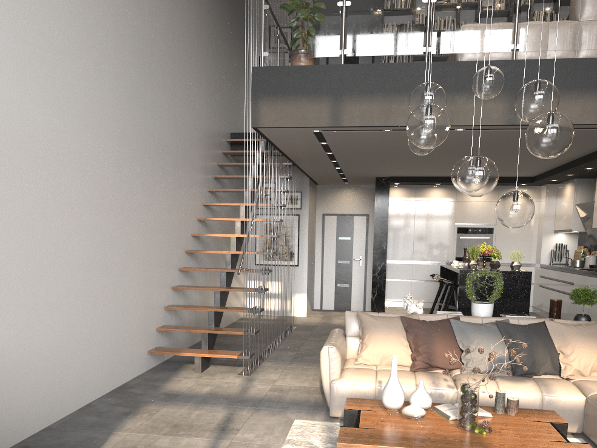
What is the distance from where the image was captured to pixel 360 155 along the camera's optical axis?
7.40 metres

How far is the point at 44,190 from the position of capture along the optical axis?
4154mm

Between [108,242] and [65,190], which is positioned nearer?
[65,190]

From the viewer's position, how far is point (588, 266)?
843cm

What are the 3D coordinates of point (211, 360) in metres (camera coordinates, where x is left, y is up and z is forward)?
(1.08, -1.67, 6.39)

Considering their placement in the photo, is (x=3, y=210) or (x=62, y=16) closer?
(x=3, y=210)

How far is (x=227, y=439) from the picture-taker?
149 inches

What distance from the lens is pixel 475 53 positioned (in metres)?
5.53

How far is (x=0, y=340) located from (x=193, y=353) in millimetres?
2438

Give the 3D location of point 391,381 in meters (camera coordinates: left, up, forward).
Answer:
(-0.62, -1.04, 3.40)

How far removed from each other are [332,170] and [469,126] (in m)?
3.75

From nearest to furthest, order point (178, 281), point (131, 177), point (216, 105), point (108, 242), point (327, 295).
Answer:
point (108, 242) < point (131, 177) < point (178, 281) < point (216, 105) < point (327, 295)

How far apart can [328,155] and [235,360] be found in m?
3.07

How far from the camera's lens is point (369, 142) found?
6445 millimetres

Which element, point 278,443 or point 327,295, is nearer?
point 278,443

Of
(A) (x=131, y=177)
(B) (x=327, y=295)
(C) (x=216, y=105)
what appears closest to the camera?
(A) (x=131, y=177)

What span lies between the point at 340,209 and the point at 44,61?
7724 millimetres

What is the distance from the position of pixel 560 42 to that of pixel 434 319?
2910mm

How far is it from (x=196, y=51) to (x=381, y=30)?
2995 millimetres

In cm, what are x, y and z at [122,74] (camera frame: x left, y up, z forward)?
(172, 143, 548)

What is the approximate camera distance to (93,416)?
426cm

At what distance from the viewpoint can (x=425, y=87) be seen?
10.6 ft

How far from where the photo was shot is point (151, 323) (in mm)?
5984
